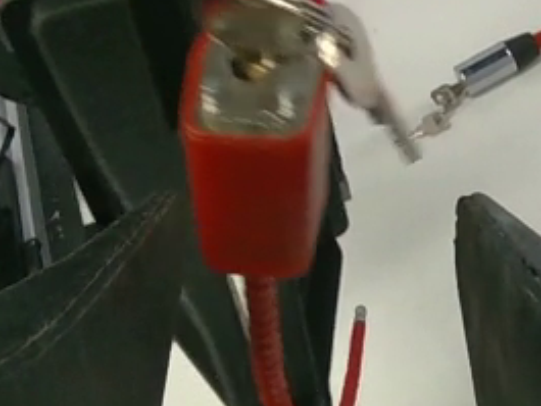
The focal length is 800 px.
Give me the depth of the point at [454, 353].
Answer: About 454 mm.
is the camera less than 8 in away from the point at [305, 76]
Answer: yes
